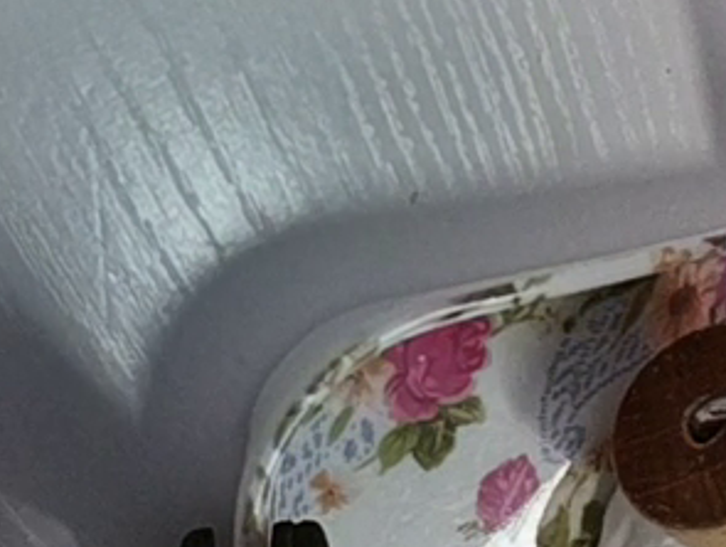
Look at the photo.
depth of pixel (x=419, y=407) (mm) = 110
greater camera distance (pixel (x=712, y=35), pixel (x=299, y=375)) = pixel (x=712, y=35)
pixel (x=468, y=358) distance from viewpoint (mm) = 111
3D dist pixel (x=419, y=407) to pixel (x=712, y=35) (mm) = 71
